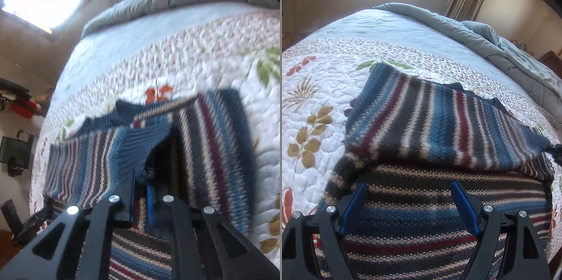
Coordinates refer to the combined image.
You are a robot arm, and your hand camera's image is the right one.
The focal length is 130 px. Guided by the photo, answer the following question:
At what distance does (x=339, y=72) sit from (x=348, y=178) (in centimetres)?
22.1

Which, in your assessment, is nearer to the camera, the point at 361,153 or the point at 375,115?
the point at 361,153

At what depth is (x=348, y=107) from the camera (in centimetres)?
17.3

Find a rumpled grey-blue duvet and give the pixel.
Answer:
(506, 49)

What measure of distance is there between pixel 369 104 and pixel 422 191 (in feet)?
0.426

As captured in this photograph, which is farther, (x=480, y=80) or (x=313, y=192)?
(x=480, y=80)

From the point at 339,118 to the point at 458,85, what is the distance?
0.257 meters

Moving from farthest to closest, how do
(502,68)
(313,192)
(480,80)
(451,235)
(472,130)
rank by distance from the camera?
(502,68)
(480,80)
(472,130)
(451,235)
(313,192)

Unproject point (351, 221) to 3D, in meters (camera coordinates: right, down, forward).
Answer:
(-0.045, 0.054, 0.066)

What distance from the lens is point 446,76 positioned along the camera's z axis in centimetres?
32.4

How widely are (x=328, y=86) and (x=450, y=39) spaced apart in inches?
30.57

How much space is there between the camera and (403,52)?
0.344m

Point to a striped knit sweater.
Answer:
[420, 120]

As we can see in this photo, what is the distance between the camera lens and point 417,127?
16.6 cm

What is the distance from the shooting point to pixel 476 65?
48.5cm

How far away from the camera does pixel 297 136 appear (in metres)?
0.119

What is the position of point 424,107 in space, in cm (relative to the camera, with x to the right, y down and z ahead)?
(0.4, -4.9, 19.3)

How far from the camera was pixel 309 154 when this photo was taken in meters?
0.117

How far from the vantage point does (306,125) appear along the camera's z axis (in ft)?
0.432
